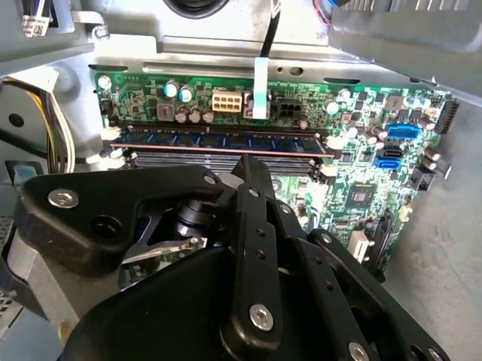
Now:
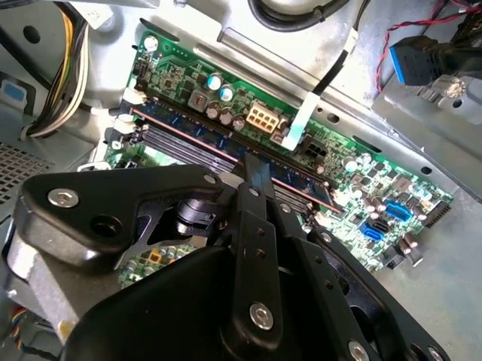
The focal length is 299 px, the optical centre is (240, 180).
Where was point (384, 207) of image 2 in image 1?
[385, 133]
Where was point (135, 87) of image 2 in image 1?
[110, 125]
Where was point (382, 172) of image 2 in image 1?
[368, 100]
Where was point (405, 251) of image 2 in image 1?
[431, 167]
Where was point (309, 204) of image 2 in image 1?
[311, 161]
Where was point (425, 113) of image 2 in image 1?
[365, 25]
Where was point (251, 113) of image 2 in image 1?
[214, 102]
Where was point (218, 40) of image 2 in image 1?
[159, 51]
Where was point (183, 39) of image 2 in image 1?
[130, 65]
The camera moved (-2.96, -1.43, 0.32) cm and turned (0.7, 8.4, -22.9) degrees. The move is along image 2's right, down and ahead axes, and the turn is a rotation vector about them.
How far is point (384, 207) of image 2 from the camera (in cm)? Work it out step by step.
In image 1: (385, 133)
Lens distortion: small
Without the rotation = (385, 133) rotated by (-0.7, -8.4, 22.9) degrees = (341, 187)
Shift in x = 341 - 384 = -43 px
Pixels from centre = 341 - 240 = 101 px
Depth = (focal length · move right - pixels from centre · move ahead) / shift = (299 · (-2.96) - 101 · 0.32) / (-43) = (-885.04 - 32.32) / (-43) = -917.36 / (-43) = 21.3 cm
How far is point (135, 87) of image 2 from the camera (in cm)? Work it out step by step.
In image 1: (110, 125)
Lens distortion: small
Without the rotation = (110, 125) rotated by (-0.7, -8.4, 22.9) degrees = (90, 66)
Shift in x = 90 - 135 = -45 px
Pixels from centre = 90 - 240 = -150 px
Depth = (focal length · move right - pixels from centre · move ahead) / shift = (299 · (-2.96) - (-150) · 0.32) / (-45) = (-885.04 - (-48)) / (-45) = -837.04 / (-45) = 18.6 cm
